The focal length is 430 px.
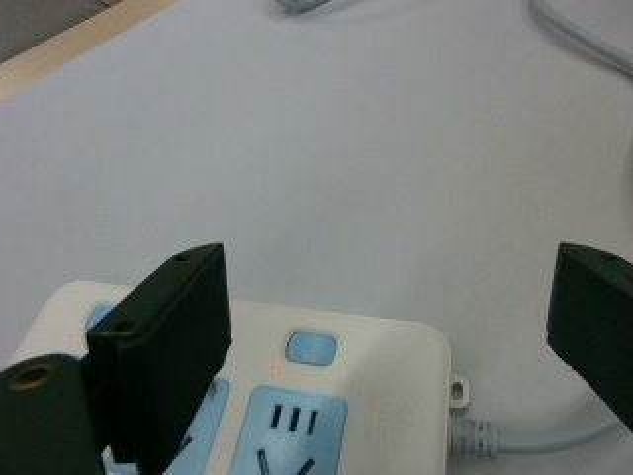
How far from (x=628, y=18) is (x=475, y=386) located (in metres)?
0.299

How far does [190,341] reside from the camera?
8.2 cm

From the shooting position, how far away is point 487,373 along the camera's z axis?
17.1 cm

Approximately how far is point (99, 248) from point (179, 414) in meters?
0.192

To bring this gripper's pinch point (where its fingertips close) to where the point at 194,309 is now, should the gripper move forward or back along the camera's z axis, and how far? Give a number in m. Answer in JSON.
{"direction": "back", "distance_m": 0.028}

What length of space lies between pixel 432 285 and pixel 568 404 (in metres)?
0.073

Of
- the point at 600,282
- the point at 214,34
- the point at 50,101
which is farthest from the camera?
the point at 214,34

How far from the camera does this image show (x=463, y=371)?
0.568ft

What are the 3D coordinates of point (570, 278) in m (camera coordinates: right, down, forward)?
(0.053, 0.008, 0.085)

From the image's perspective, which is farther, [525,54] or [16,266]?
[525,54]

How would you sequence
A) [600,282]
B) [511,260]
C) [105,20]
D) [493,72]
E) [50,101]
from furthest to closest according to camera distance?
[105,20]
[50,101]
[493,72]
[511,260]
[600,282]

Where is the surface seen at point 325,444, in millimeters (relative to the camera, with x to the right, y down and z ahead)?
(3, 69, 142)

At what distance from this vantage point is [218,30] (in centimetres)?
35.6

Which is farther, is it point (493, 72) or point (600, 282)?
point (493, 72)

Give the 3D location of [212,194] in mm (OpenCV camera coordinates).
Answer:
(-59, -24, 252)

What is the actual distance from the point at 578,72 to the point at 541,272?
0.523 feet

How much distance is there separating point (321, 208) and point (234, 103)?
0.376ft

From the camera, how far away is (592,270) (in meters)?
0.079

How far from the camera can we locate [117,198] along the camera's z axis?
0.862 feet

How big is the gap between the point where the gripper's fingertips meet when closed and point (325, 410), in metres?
0.066

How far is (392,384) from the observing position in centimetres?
15.0

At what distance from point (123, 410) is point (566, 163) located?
0.239 m

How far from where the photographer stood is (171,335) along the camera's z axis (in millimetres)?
75

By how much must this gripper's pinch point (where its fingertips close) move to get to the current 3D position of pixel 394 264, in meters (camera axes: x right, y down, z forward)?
(0.018, 0.005, 0.095)

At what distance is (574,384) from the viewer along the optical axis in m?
0.162

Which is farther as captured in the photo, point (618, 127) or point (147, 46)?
point (147, 46)

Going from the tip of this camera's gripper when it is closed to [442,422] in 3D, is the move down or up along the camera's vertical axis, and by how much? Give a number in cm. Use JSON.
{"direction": "down", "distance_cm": 5.5}
